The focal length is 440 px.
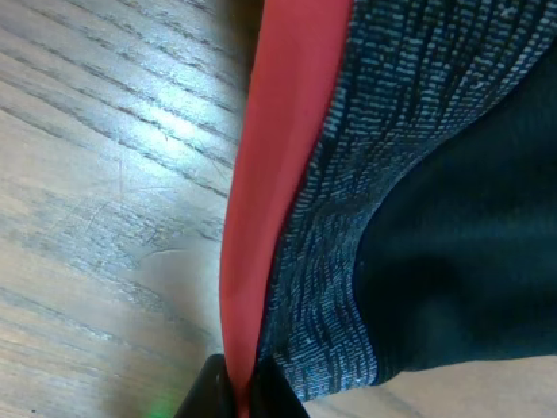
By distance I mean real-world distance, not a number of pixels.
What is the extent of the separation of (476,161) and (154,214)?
0.093 metres

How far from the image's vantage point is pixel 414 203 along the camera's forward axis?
13.0 centimetres

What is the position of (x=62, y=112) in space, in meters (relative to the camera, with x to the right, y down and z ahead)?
(-0.059, -0.026, 0.116)

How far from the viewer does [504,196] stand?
0.129 meters

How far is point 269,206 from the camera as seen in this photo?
90mm

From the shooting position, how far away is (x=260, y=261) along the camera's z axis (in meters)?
0.092

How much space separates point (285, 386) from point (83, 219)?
9.1 centimetres

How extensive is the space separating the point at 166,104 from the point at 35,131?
0.039m

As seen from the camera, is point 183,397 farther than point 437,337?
Yes

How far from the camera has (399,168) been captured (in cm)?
11.9

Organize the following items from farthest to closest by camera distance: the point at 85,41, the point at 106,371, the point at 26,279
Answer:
the point at 106,371 → the point at 26,279 → the point at 85,41

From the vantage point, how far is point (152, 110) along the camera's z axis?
11.6 centimetres

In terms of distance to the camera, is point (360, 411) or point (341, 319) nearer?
point (341, 319)

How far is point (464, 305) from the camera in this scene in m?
0.151

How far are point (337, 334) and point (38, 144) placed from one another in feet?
0.351

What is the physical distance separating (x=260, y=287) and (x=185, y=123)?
0.052 metres

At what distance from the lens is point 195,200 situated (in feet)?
0.431

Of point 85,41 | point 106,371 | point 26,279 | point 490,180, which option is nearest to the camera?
point 85,41

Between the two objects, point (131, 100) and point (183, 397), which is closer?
point (131, 100)

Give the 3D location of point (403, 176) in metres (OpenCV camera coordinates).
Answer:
(0.034, -0.009, 0.125)

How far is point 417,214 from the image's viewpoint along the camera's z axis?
0.131m

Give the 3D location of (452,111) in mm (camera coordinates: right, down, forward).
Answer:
(41, -23, 109)

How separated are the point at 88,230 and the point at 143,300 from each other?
3.3cm
